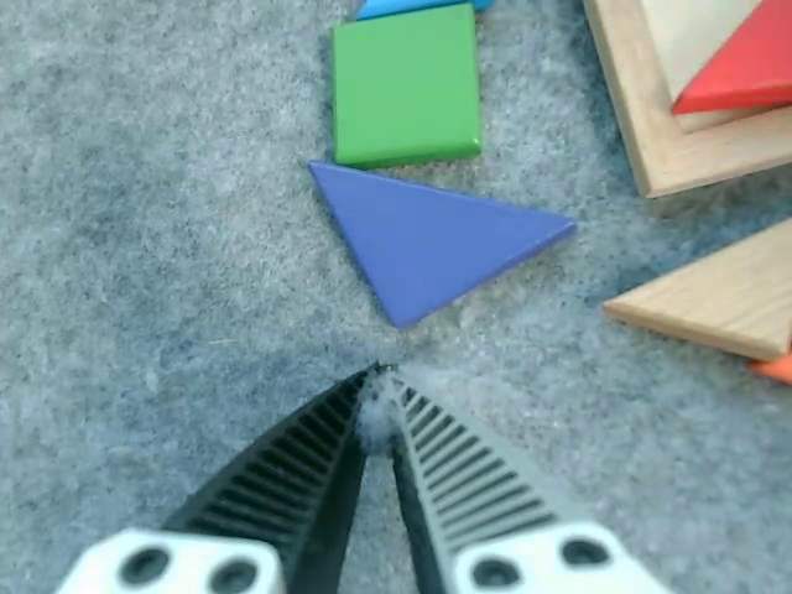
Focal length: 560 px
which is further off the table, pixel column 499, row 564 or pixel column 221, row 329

It's pixel column 499, row 564.

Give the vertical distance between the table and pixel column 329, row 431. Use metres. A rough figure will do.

It's 0.03m up.

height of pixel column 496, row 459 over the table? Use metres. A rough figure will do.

It's 0.04m up.

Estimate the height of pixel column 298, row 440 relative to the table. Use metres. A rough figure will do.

It's 0.03m up.

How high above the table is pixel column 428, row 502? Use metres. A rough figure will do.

It's 0.04m up.

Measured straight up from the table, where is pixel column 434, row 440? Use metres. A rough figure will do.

It's 0.03m up.

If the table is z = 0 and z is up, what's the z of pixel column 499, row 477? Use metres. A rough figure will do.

It's 0.04m up.

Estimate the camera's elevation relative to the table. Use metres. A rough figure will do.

It's 0.13m up.

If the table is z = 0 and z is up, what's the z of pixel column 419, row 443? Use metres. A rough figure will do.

It's 0.03m up.

